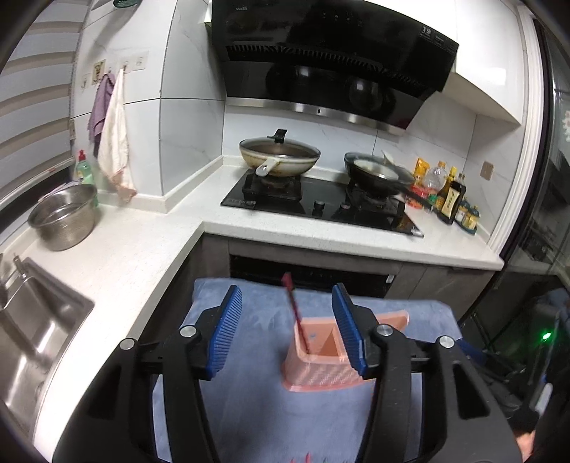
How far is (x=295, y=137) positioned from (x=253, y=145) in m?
0.336

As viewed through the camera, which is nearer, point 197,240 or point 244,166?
point 197,240

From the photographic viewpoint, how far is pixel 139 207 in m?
0.613

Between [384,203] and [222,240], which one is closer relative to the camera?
[222,240]

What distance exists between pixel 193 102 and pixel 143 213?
429mm

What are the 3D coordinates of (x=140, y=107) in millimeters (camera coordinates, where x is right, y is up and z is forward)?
(-417, 358, 454)

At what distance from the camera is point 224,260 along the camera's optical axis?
0.720 meters

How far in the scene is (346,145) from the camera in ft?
3.409

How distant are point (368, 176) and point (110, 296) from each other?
2.845 feet

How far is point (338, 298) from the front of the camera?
0.108 metres

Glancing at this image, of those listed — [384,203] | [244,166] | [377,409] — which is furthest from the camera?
[244,166]

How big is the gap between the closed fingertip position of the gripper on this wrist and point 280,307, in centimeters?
36.3

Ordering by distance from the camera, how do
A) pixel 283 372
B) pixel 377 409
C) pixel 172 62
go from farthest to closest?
pixel 172 62 → pixel 283 372 → pixel 377 409

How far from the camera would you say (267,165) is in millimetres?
559

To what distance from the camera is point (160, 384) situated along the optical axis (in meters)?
0.269

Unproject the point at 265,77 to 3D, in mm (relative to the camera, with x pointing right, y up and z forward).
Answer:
(-84, 662, 773)

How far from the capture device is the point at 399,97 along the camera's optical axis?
739mm

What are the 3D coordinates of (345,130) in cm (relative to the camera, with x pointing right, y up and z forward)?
(30.5, 51.0, 100.2)

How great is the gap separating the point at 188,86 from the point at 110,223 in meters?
0.515

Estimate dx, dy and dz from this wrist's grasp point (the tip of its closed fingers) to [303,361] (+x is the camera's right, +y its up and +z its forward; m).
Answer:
(0.022, -0.126, 0.105)

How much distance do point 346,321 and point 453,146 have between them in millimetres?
1415

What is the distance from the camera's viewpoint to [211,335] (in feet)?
0.249

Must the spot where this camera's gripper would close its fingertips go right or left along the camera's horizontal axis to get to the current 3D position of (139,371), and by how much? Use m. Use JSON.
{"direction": "left", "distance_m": 0.054}

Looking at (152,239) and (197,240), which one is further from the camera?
(197,240)

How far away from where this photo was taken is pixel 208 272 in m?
0.755

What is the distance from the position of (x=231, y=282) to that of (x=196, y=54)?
29.76 inches

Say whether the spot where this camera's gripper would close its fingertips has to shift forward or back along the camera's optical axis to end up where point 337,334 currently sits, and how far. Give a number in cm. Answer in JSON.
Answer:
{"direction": "forward", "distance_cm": 17.1}
